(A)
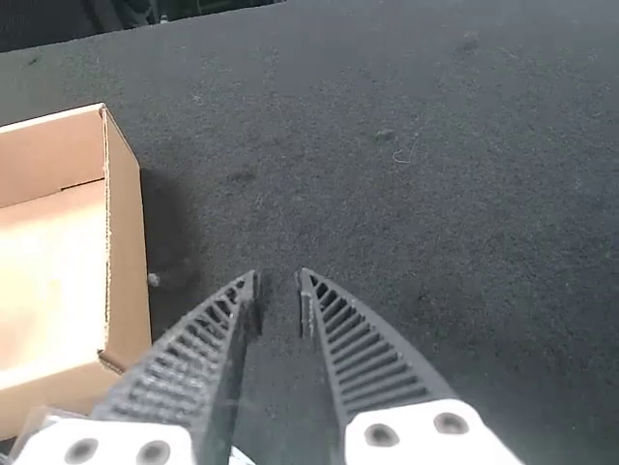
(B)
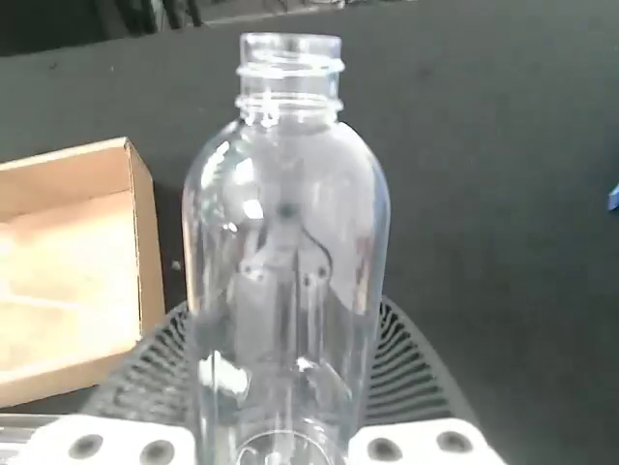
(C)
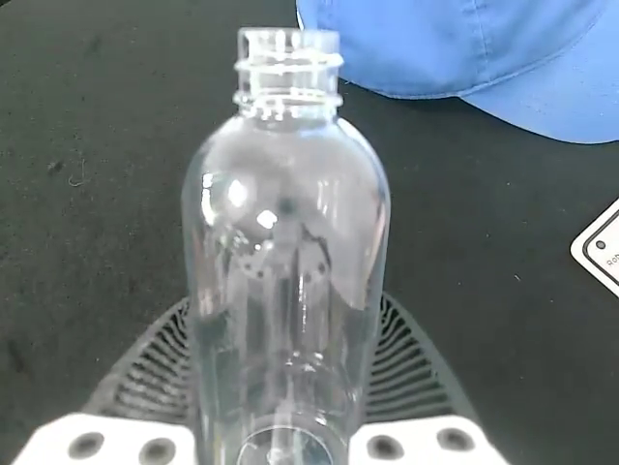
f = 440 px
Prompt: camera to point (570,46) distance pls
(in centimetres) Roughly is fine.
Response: Point (570,46) sits about 25 centimetres away.

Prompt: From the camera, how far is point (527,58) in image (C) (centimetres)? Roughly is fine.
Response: That's 24 centimetres.

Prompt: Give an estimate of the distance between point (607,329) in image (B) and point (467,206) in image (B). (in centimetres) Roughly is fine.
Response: It comes to 11 centimetres.

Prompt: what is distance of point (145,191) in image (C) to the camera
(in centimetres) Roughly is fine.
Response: Point (145,191) in image (C) sits about 28 centimetres away.

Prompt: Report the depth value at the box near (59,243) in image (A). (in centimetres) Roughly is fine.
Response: That's 24 centimetres.

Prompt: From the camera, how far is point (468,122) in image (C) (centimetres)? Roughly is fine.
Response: Its depth is about 26 centimetres.

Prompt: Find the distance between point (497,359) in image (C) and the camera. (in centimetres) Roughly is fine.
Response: That's 22 centimetres.

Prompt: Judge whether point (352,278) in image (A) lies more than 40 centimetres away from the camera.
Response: no

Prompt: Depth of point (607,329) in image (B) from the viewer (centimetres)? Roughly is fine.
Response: Close to 26 centimetres.

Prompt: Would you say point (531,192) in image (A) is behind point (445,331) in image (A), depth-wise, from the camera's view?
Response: yes

